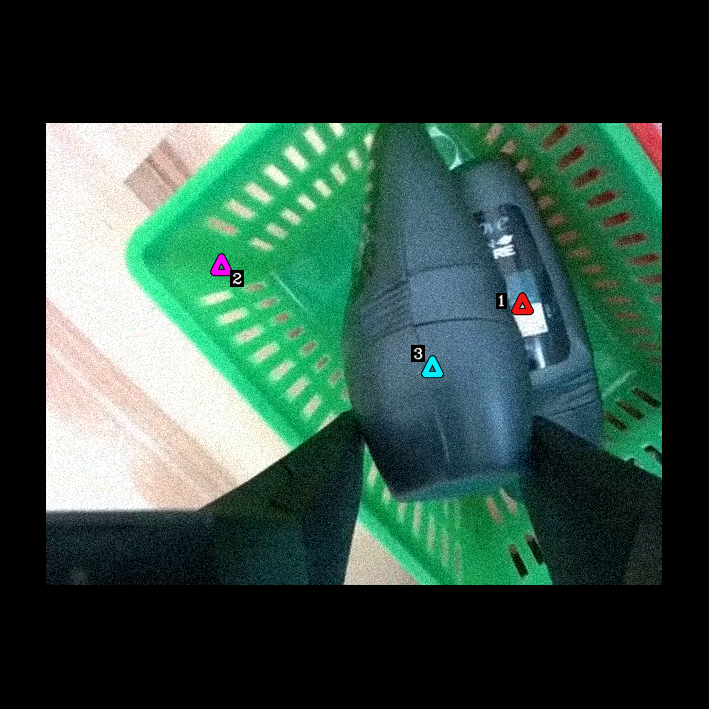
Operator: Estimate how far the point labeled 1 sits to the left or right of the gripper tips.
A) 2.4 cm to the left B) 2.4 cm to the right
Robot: B
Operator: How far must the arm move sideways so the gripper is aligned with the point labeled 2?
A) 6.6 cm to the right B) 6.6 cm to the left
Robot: B
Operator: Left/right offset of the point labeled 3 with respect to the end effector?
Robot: 0.4 cm to the left.
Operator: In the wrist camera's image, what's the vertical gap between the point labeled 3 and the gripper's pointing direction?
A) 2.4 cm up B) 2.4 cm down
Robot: A
